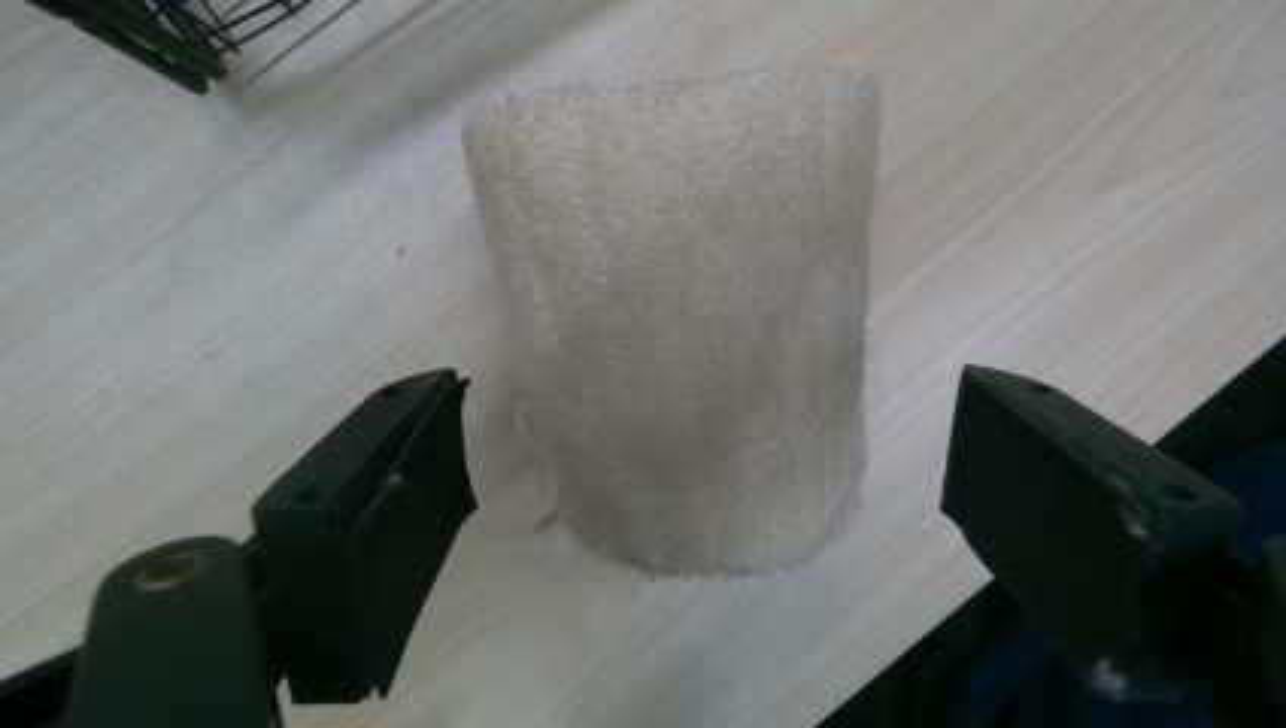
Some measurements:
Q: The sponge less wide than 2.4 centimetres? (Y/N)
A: N
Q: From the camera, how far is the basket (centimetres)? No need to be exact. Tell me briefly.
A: Depth: 10 centimetres.
